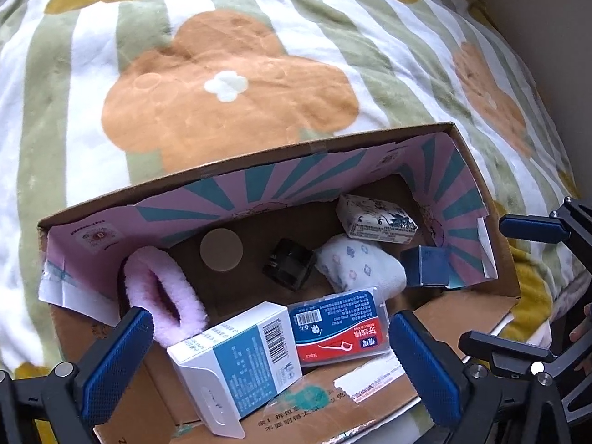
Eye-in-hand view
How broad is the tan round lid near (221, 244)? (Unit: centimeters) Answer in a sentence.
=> Edge to edge, the tan round lid near (221, 244) spans 3.6 centimeters.
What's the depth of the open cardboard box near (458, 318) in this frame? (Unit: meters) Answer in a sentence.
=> The open cardboard box near (458, 318) appears at a camera distance of 0.196 meters.
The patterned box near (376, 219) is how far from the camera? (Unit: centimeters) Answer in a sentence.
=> The distance between the lens and the patterned box near (376, 219) is 22.9 centimeters.
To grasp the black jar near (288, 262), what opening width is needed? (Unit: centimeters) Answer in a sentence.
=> The real-world width of the black jar near (288, 262) is close to 3.8 centimeters.
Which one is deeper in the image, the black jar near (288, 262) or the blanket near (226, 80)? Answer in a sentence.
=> Comparing the blanket near (226, 80) with the black jar near (288, 262), the object at greater depth is the blanket.
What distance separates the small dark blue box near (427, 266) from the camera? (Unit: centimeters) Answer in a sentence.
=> The small dark blue box near (427, 266) sits 24.4 centimeters from the camera.
